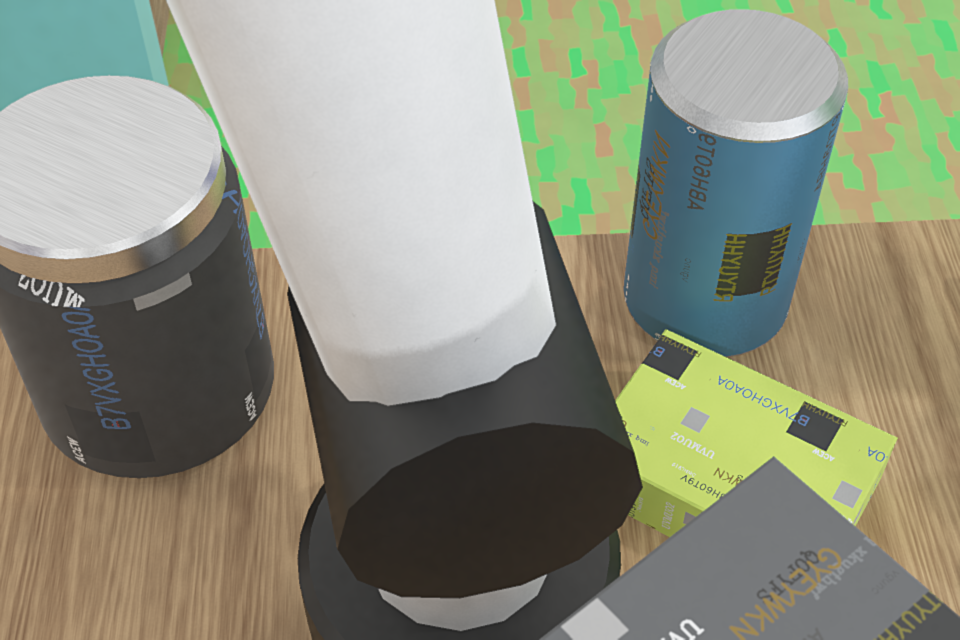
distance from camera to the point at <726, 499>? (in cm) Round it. 24
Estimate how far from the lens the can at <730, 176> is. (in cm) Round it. 45
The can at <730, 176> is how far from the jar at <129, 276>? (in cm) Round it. 20
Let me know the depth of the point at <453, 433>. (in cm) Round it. 32
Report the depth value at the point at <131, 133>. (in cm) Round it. 44
